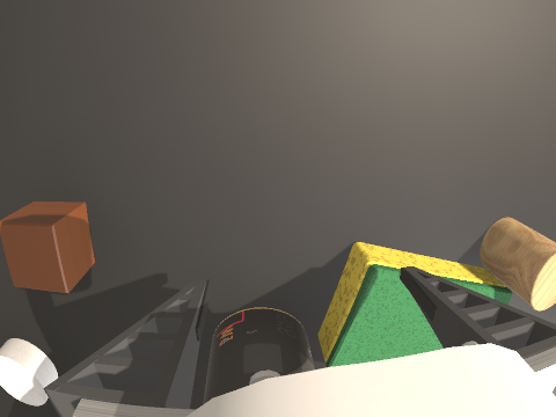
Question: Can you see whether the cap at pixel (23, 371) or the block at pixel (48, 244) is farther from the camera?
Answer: cap

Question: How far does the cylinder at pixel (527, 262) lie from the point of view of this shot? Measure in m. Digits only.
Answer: 0.134

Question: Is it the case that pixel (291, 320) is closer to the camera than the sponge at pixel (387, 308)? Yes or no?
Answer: No

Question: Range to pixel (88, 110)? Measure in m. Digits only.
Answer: 0.134

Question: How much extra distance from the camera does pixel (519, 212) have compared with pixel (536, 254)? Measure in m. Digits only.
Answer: 0.038

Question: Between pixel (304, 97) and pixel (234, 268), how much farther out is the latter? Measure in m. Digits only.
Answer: 0.022

